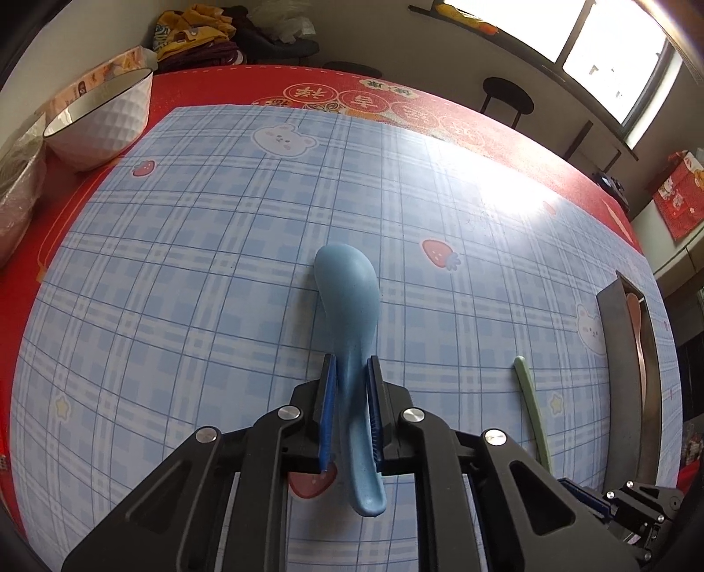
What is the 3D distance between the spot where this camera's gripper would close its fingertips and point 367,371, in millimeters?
17

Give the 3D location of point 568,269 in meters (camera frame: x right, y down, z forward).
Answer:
(0.231, -0.025, 0.217)

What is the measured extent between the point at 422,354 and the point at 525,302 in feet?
0.351

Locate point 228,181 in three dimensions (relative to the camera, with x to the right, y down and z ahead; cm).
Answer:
(-9.4, -8.5, 18.2)

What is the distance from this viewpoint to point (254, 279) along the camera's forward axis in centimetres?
14.9

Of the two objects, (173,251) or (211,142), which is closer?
(173,251)

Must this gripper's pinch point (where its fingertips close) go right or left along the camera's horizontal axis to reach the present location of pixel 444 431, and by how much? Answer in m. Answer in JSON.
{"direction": "right", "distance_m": 0.029}

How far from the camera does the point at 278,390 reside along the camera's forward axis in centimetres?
12.3

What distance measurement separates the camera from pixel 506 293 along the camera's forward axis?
0.180 metres

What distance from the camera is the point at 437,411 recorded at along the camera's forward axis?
5.15 inches

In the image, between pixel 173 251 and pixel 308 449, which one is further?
pixel 173 251

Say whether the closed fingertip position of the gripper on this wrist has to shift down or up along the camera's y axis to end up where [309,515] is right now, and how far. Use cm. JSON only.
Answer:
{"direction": "down", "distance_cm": 7.1}

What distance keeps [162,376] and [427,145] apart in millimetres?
316

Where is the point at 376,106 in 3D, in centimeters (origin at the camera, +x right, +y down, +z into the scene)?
(3.5, -24.5, 29.5)

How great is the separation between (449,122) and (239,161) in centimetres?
30.4

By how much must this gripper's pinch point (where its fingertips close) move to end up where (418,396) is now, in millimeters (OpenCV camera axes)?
(37, 20, 3)

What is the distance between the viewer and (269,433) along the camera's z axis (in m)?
0.068

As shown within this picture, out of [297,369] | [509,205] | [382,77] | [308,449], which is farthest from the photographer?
[382,77]

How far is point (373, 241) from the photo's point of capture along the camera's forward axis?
17.7 cm

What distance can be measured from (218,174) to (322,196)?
89 millimetres

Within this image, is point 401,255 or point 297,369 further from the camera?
point 401,255

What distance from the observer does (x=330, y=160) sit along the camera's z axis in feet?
0.697

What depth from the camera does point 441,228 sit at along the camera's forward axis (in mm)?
197

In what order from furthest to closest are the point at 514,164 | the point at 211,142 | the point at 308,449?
the point at 514,164
the point at 211,142
the point at 308,449

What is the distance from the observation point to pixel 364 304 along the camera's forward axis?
0.422ft

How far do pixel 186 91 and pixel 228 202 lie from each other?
0.297 metres

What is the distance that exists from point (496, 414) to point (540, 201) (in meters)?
0.279
